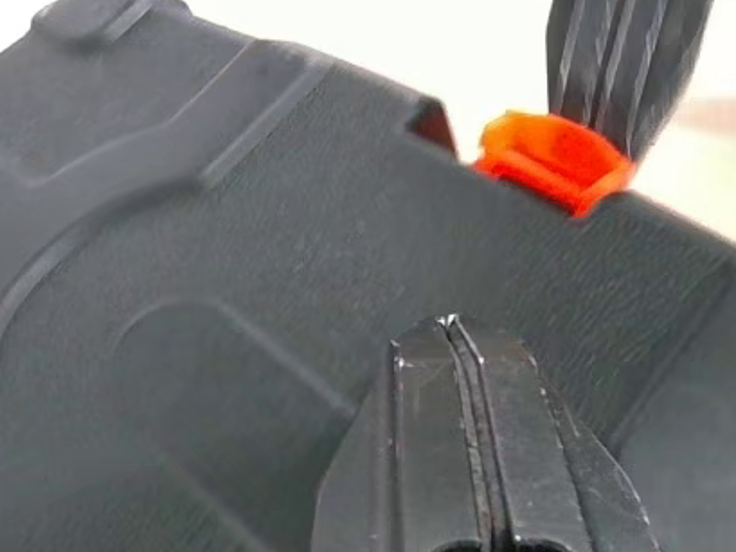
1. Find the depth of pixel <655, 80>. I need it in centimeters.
12.6 cm.
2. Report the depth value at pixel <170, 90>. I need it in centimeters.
15.4 cm.
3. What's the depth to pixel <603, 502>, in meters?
0.064 m.
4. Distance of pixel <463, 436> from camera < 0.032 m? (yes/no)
No.
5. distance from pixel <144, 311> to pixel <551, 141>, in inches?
3.1 in.
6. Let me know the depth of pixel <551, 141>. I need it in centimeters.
13.1 cm.
